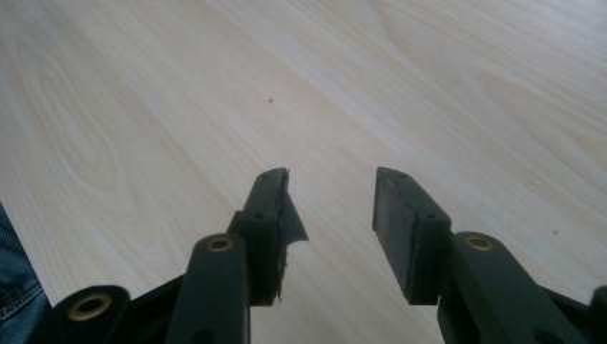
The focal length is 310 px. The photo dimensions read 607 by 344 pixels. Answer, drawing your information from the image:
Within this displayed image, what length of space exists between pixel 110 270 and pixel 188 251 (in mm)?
47

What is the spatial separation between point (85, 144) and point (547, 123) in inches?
10.61

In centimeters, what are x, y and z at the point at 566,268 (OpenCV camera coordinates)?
(11.5, 4.2, 13.5)

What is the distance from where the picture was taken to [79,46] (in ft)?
0.76

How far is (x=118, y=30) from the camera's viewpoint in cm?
22.9

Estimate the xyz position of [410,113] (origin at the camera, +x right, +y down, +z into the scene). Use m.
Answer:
(0.058, -0.031, 0.169)

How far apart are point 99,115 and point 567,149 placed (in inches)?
10.72

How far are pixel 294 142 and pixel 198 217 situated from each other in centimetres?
6.8

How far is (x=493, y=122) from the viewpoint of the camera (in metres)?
0.16

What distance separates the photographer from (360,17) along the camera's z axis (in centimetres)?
19.5

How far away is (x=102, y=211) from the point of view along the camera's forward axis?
0.18 meters

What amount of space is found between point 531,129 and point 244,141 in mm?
152

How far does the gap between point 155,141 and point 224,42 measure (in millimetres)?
79

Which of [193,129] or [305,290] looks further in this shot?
[193,129]

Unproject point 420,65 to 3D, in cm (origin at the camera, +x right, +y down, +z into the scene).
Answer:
(6.7, -6.1, 17.7)

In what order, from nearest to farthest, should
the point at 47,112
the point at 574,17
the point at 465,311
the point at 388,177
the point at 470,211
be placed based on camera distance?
the point at 465,311
the point at 388,177
the point at 470,211
the point at 574,17
the point at 47,112

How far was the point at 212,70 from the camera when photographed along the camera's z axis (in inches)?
7.95

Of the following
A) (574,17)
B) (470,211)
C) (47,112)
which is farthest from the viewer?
(47,112)

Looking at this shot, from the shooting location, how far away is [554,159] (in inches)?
5.87

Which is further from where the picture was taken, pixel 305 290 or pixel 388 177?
pixel 305 290

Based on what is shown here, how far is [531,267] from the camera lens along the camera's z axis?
13.7cm

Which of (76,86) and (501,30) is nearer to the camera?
(501,30)

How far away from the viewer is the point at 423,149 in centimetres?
16.2
